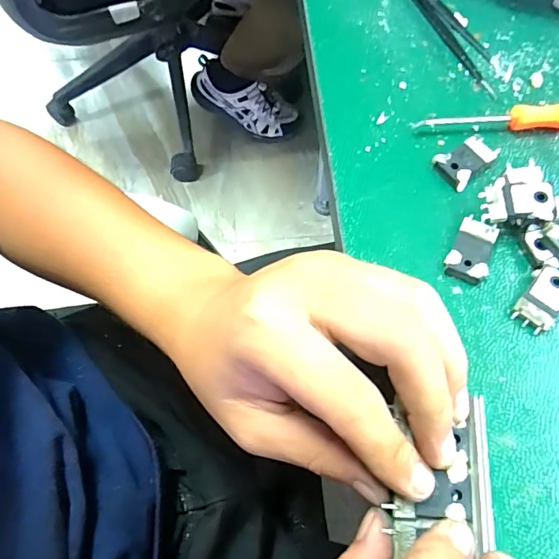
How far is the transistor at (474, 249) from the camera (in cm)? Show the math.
Edges: (484, 222), (461, 279)
Real span ~ 2.8 cm
Span in pixels = sqrt((484 - 461)**2 + (279 - 222)**2) = 61 px
Focal length ~ 470 px
Distance from the camera = focal length * real span / span in pixels = 470 * 2.8 / 61 = 21.6 cm
